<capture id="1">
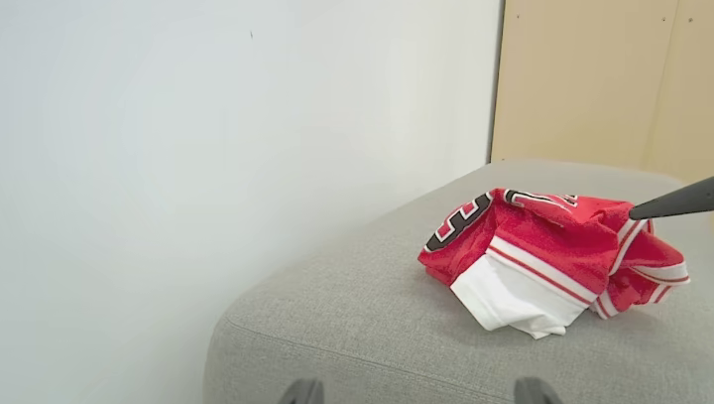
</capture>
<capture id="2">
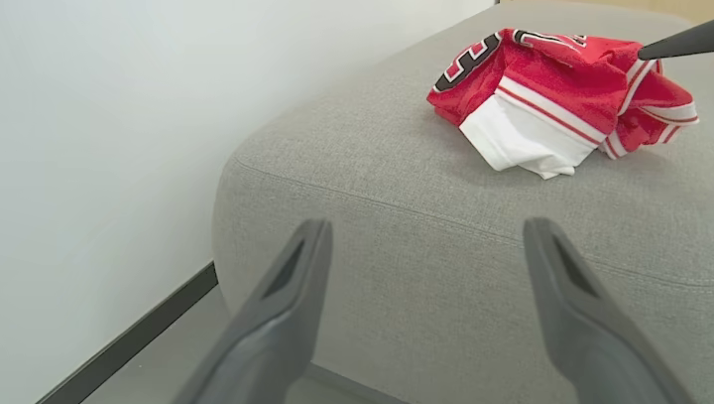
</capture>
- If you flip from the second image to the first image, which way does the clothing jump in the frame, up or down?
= down
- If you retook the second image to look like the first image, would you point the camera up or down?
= up
